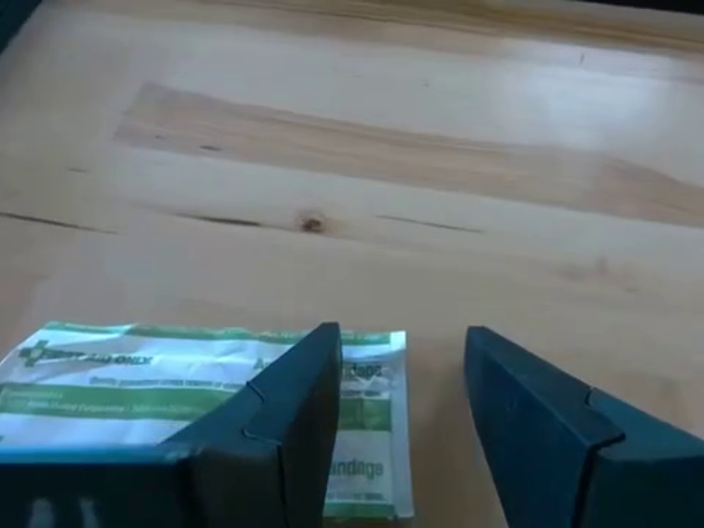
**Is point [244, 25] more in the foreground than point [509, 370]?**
no

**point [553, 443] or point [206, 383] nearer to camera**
point [553, 443]

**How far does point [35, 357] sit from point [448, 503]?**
97 millimetres

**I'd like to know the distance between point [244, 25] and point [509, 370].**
143 millimetres

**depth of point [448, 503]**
96 millimetres

